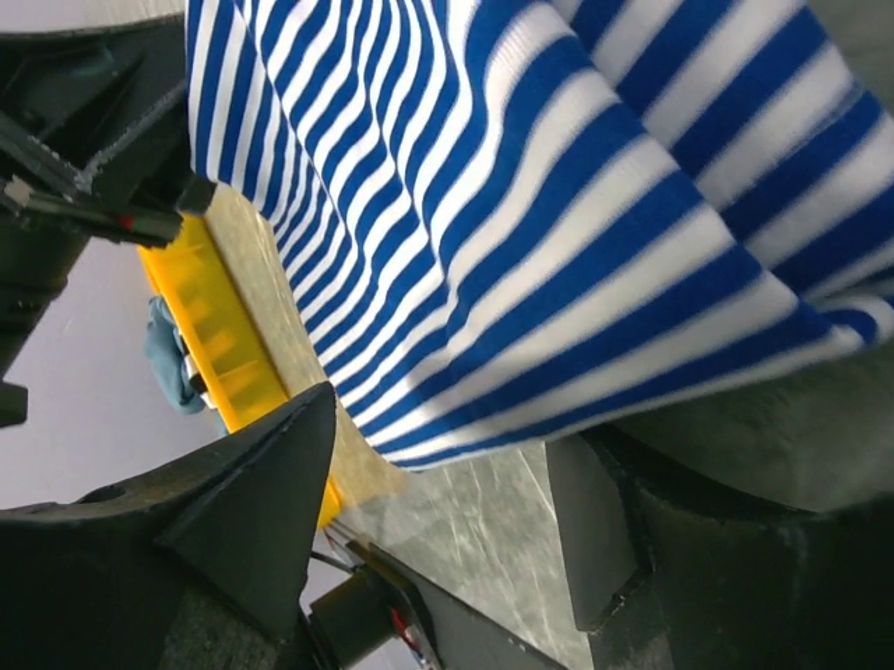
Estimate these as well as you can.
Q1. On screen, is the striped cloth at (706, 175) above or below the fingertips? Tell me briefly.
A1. The striped cloth at (706, 175) appears above the fingertips in the picture.

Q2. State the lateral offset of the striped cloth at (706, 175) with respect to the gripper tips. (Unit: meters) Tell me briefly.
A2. Around 0.042 meters right.

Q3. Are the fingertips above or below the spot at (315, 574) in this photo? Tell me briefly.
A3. In the photo, the fingertips are above the spot at (315, 574).

